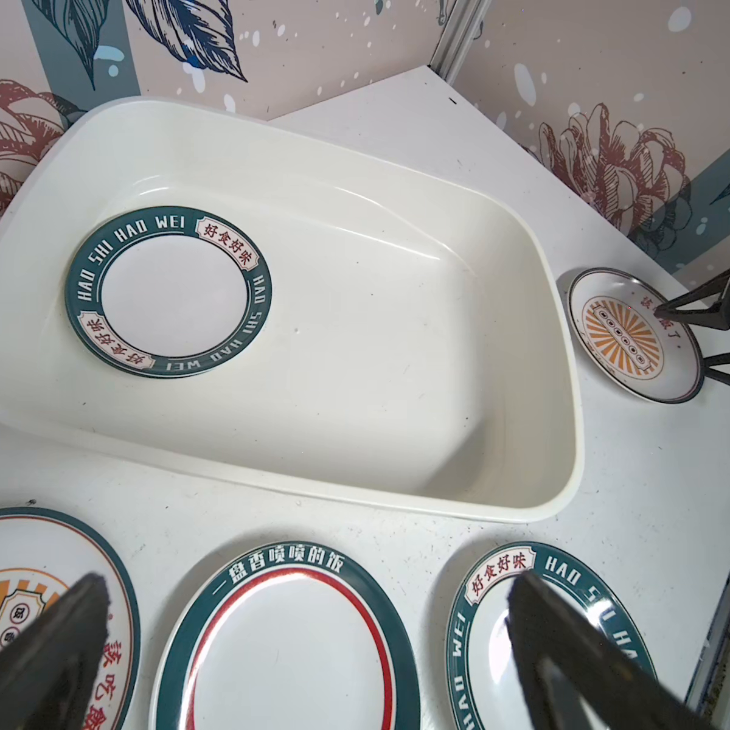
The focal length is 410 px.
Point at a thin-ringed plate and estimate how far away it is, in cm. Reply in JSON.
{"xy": [287, 652], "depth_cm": 29.2}
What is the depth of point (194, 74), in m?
0.47
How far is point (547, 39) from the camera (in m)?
0.62
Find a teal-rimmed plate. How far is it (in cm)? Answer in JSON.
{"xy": [486, 695], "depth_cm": 31.1}
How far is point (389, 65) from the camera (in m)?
0.68
